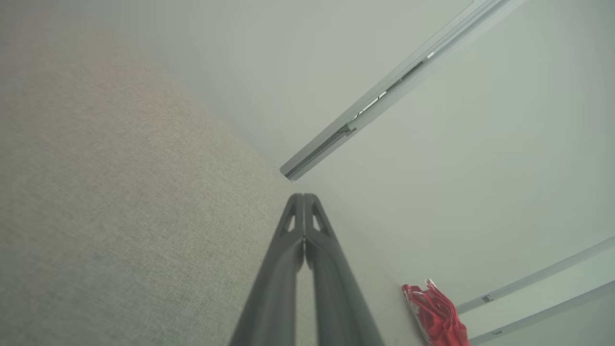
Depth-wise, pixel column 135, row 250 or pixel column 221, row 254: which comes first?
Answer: pixel column 135, row 250
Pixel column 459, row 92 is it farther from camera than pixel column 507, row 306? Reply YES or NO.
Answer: NO
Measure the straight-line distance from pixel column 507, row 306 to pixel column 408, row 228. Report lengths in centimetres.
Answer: 60.0 centimetres
